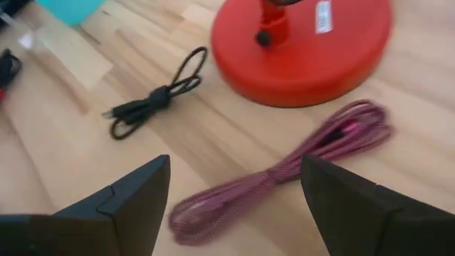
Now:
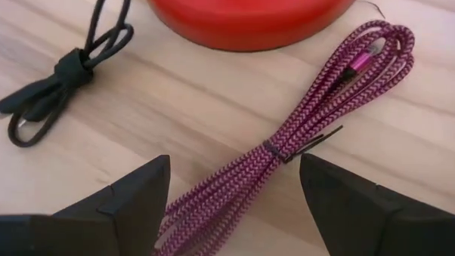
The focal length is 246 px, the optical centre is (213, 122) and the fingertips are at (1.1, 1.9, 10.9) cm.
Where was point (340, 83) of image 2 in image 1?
[332, 140]
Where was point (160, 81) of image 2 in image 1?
[211, 116]
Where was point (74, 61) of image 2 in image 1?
[161, 92]
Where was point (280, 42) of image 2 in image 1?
[297, 103]
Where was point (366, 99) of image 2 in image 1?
[348, 153]
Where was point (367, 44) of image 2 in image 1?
[354, 115]
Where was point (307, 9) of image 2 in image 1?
[315, 84]
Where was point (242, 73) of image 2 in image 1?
[266, 120]
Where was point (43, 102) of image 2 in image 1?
[135, 114]
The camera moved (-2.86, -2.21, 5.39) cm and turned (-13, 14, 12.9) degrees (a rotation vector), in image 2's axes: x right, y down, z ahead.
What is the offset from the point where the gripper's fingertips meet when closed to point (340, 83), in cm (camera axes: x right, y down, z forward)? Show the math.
Match in image 1: (332, 140)
Lens distortion: small
Without the rotation = (332, 140) rotated by (13, -14, -12.9) degrees = (261, 66)
Parallax in x = 261 - 340 = -79 px
Pixels from centre = 261 - 213 = 48 px
Depth = (focal length × move right - pixels from centre × move ahead) / parallax = (246 × (-2.86) - 48 × 5.39) / (-79) = (-703.56 - 258.72) / (-79) = -962.28 / (-79) = 12.2 cm
Right of the camera = (x - centre x) × depth / focal length = (340 - 213) × 12.2 / 246 = 6.3 cm
Down from the camera = (y - centre y) × depth / focal length = (83 - 122) × 12.2 / 246 = -1.9 cm
Offset = (right, down, depth) - fingertips = (6.3, -1.9, 12.2) - (1.1, 1.9, 10.9) = (5.2, -3.8, 1.3) cm
Between the fingers? no
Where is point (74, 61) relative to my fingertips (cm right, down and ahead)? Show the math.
Match in image 1: (161, 92)
Lens distortion: small, but there's too little parallax to triangulate reliably
Depth ≈ 14.1 cm
Right of the camera = (x - centre x) × depth / focal length = (74 - 213) × 14.1 / 246 = -8.0 cm
Down from the camera = (y - centre y) × depth / focal length = (61 - 122) × 14.1 / 246 = -3.5 cm
Offset = (right, down, depth) - fingertips = (-8.0, -3.5, 14.1) - (1.1, 1.9, 10.9) = (-9.1, -5.4, 3.2) cm
Between the fingers? no
